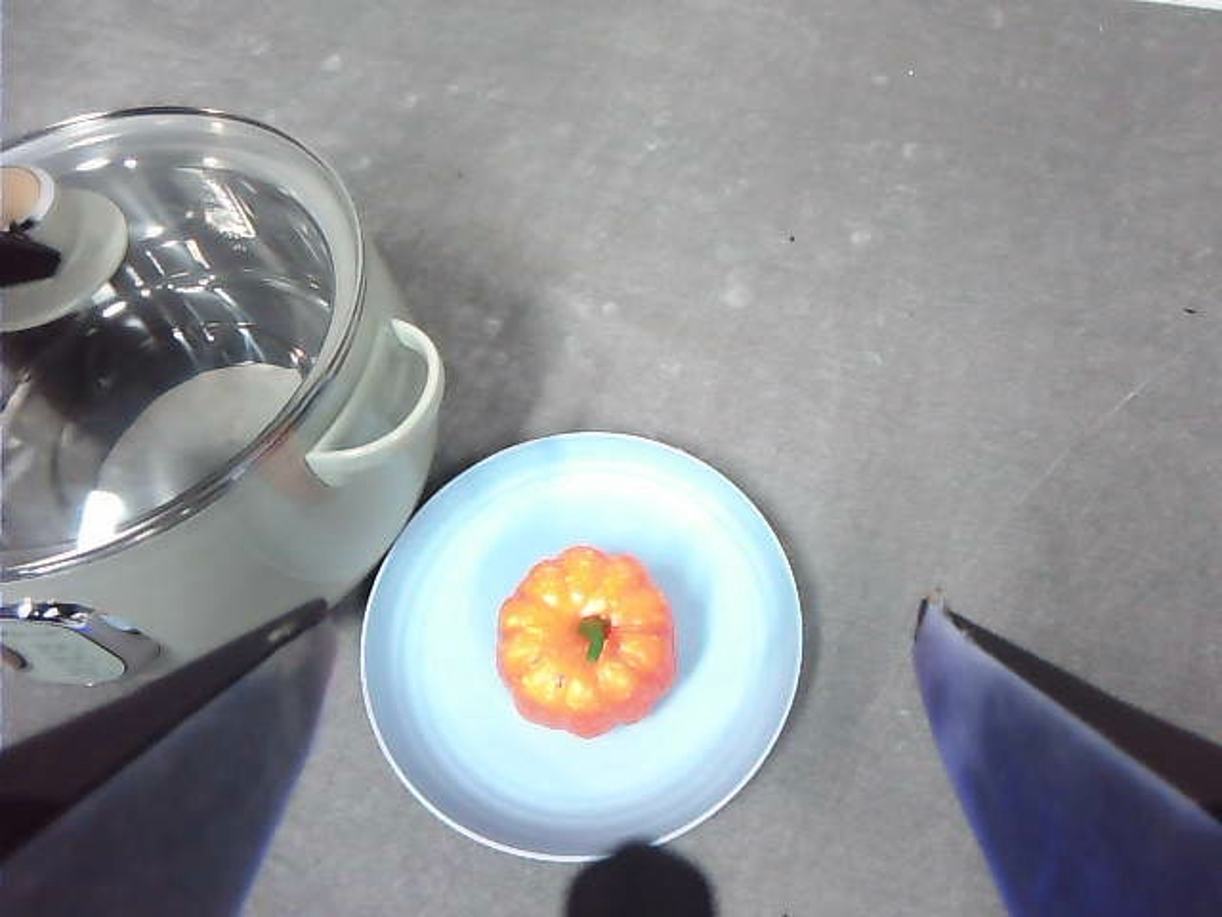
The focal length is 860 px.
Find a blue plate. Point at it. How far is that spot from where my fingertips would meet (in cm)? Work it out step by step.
Where the fingertips would meet: pixel (625, 622), depth ~ 13.4 cm
Blue plate: pixel (524, 788), depth ~ 37.7 cm
Forward = object depth - fingertip depth = 37.7 - 13.4 = 24.3 cm
Right of the fingertips ~ -4.5 cm
Down from the fingertips ~ 11.9 cm
Total distance = sqrt(forward**2 + right**2 + down**2) = sqrt(24.3**2 + (-4.5)**2 + 11.9**2) = 27.4 cm
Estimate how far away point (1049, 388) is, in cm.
46.4
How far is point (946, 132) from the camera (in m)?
0.565
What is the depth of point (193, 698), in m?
0.094
